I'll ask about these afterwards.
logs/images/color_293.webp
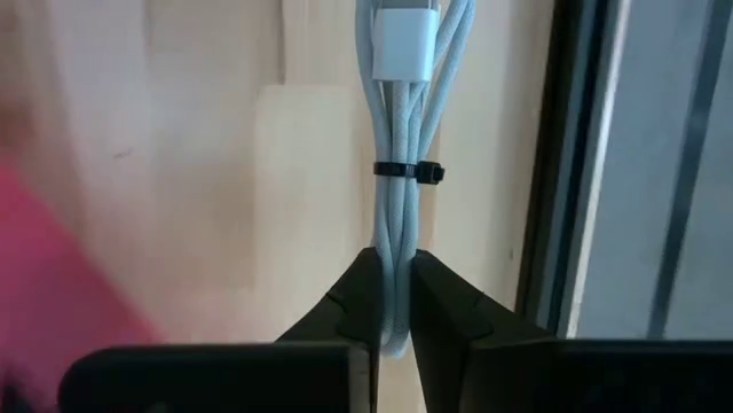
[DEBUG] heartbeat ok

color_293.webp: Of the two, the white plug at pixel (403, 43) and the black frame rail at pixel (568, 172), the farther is the black frame rail.
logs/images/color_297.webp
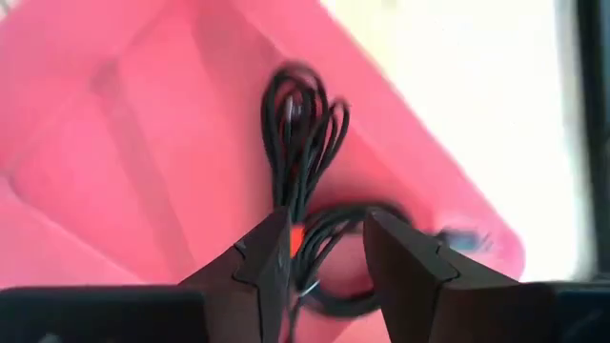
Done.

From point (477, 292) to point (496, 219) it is 24.1 centimetres.
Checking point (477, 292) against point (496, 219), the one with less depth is point (477, 292).
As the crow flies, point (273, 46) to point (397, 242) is 15.4 centimetres.
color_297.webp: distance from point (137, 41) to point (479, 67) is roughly 22.8 centimetres
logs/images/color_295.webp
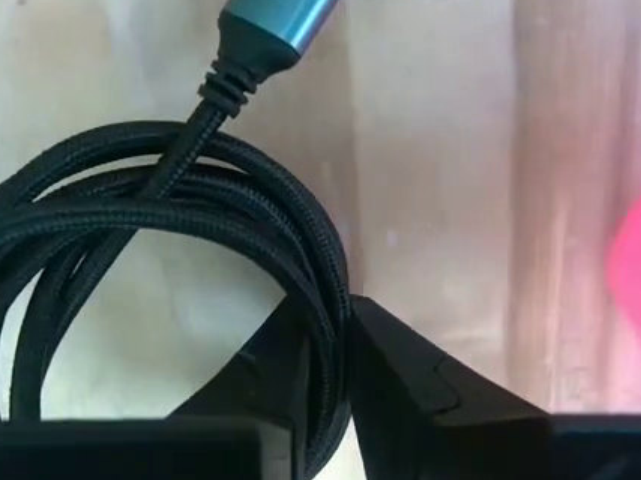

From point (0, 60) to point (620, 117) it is 12.0 centimetres.
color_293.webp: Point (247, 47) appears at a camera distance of 15.9 centimetres.
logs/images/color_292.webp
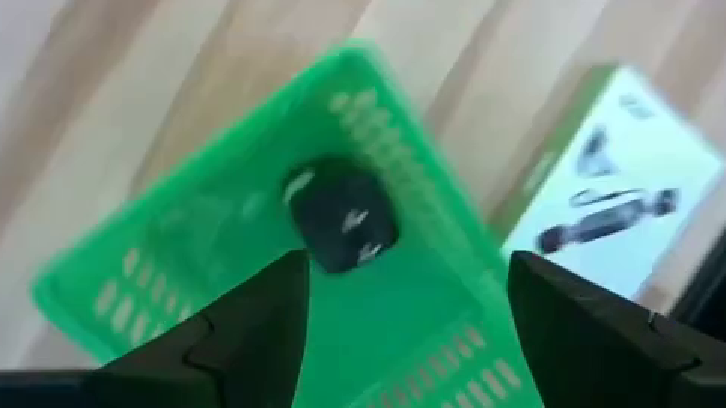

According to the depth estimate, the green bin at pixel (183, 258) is 20.1 centimetres from the camera.
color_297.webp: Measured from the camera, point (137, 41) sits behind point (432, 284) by 11.3 centimetres.
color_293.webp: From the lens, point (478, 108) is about 18.3 centimetres away.
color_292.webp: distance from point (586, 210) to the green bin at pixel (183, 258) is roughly 18.1 centimetres
